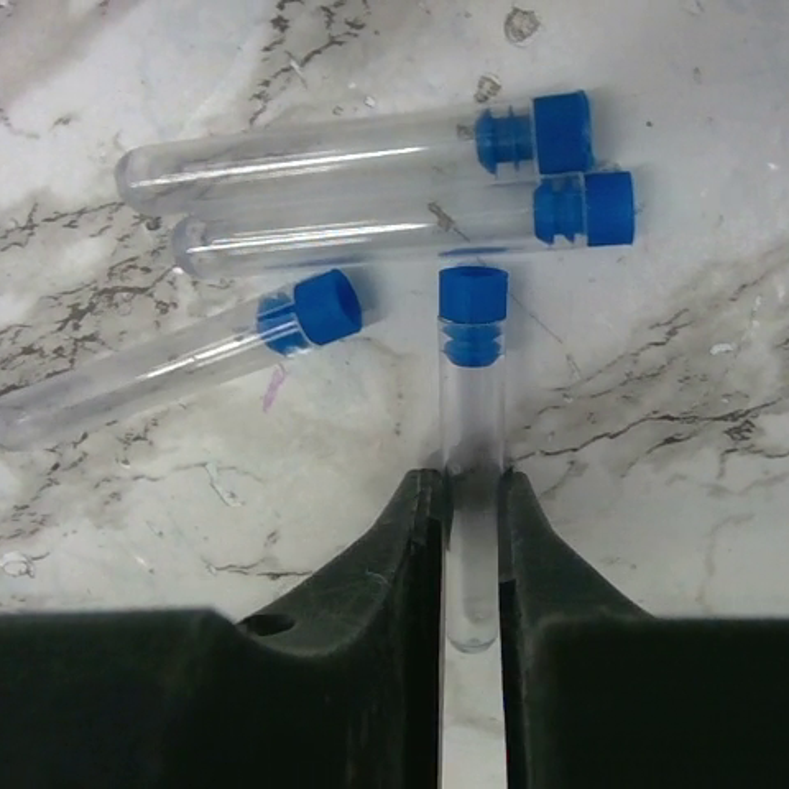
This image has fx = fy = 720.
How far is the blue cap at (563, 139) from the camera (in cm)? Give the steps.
Physical size ≈ 1.2 cm
Edges: (560, 93), (565, 171)
Apparent size = √((565 - 560)² + (171 - 93)²) = 78 px
Distance = focal length · physical size / apparent size = 720 · 1.2 / 78 = 11.1 cm
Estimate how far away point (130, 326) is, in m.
0.145
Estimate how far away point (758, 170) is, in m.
0.126
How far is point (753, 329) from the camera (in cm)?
13.6
